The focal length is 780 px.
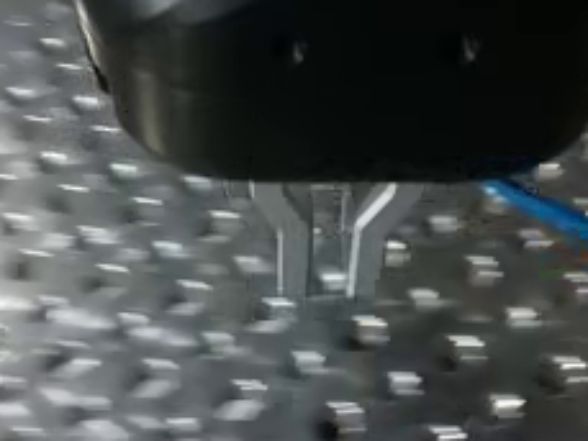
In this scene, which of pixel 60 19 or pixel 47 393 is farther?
pixel 60 19

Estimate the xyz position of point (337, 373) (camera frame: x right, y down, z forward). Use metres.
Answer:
(0.009, 0.032, 0.161)

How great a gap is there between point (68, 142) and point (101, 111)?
1.3cm

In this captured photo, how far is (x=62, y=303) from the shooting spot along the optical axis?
17.6 centimetres

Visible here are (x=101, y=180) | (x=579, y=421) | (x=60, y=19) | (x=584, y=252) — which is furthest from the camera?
(x=60, y=19)

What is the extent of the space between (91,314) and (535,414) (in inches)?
3.80

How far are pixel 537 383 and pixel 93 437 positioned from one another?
0.090 m

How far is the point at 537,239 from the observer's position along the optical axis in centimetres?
17.6

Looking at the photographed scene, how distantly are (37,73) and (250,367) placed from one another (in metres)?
0.113

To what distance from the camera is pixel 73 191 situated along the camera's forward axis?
0.642ft

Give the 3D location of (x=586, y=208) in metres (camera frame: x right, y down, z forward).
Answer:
(0.066, -0.003, 0.179)

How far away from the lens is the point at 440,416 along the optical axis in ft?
0.505

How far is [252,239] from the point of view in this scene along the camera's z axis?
0.182 meters

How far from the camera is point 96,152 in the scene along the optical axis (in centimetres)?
20.2

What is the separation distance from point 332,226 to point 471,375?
47mm

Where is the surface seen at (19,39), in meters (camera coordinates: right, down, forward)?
(-0.081, -0.053, 0.231)

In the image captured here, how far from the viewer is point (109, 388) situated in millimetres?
163

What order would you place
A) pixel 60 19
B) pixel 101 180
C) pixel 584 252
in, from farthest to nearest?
1. pixel 60 19
2. pixel 101 180
3. pixel 584 252

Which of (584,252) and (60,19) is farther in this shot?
(60,19)

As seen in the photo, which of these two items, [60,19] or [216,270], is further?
[60,19]

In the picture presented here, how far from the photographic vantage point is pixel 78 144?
0.205 metres

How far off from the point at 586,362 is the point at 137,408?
9.2 cm

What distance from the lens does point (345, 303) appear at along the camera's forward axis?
17.0cm
